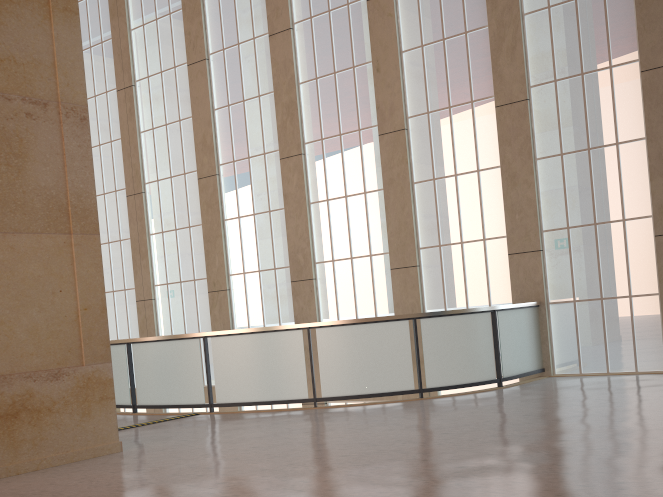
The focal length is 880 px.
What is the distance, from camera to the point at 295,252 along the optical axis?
25.2m

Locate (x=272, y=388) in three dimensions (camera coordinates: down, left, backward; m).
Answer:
(2.93, 1.23, -18.34)

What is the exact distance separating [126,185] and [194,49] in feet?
16.6

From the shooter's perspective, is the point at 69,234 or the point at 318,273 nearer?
the point at 69,234

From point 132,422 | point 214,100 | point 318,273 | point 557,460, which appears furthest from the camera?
point 214,100

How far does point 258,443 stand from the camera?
532 inches

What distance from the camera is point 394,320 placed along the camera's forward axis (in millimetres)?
18207

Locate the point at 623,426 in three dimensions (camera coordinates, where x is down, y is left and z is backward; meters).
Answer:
(2.46, -4.00, -12.34)

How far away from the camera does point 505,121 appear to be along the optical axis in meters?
21.6

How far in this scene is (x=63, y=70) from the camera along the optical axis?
1394cm

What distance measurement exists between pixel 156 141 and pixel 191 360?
37.8 feet

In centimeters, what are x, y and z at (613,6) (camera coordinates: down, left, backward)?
(-520, -607, -2034)

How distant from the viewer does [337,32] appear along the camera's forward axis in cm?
2456

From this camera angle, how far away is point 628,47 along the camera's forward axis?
20138 mm

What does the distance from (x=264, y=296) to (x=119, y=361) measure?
6.35 m

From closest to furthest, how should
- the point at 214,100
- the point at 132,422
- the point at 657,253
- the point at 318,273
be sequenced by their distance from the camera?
the point at 132,422 < the point at 657,253 < the point at 318,273 < the point at 214,100

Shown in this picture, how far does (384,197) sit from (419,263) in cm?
198

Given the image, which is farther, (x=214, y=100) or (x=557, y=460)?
(x=214, y=100)

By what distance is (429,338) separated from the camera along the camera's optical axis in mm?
18358

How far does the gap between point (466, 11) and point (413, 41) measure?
5.03 feet

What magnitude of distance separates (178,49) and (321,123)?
621 cm

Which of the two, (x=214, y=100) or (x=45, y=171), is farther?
(x=214, y=100)

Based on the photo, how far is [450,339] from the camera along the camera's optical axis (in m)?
18.5
